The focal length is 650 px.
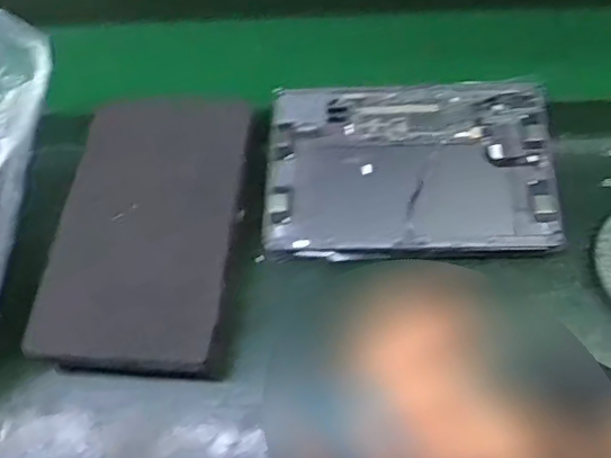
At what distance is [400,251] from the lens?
565 millimetres

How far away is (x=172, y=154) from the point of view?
1.948 ft

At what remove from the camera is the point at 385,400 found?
49.3 centimetres

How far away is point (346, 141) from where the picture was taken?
605 mm

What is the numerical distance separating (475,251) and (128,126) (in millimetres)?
338

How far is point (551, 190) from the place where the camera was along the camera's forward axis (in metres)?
0.556

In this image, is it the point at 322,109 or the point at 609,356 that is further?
the point at 322,109

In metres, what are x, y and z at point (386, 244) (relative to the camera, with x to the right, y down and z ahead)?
(0.071, 0.013, 0.570)

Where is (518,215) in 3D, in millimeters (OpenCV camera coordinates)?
(188, -12, 563)

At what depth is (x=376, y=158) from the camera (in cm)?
59.5

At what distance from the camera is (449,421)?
1.559 feet

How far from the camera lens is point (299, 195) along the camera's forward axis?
588mm

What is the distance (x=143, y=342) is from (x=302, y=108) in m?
0.255

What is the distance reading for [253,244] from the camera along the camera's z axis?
57.3 cm

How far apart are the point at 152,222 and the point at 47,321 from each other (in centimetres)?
11.4

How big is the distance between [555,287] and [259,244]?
0.836 ft

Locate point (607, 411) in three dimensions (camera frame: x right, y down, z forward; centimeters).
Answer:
(23.0, 13.8, 49.8)

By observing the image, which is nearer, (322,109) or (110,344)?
(110,344)

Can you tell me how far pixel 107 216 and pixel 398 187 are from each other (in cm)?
26.0

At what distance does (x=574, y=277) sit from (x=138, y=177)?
0.391m

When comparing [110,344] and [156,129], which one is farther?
[156,129]
